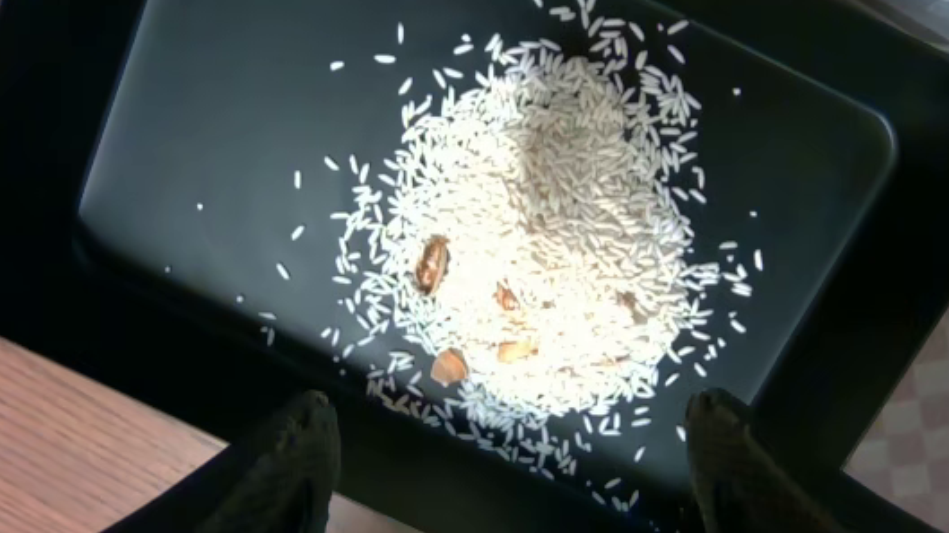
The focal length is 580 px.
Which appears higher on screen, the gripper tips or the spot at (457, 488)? the gripper tips
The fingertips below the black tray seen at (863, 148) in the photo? yes
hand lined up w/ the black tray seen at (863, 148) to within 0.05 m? no
